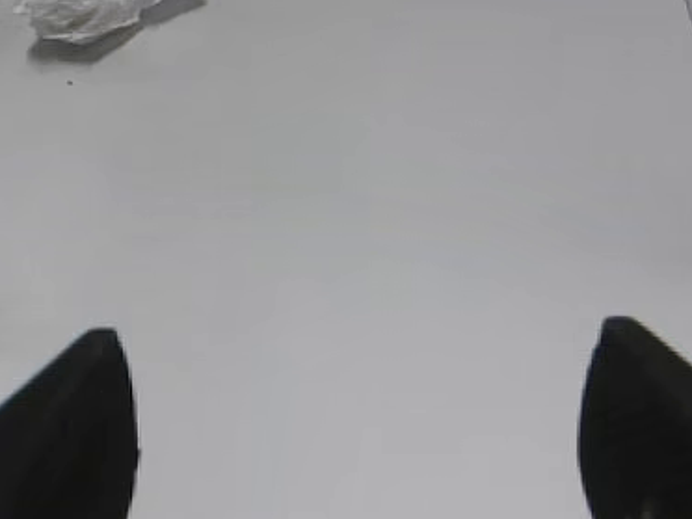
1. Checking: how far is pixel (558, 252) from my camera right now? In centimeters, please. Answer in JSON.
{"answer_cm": 44.3}
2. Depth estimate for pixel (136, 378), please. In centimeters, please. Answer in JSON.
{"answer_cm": 37.2}
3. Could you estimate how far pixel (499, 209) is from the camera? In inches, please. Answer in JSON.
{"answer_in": 17.8}
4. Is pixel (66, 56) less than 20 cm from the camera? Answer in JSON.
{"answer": false}
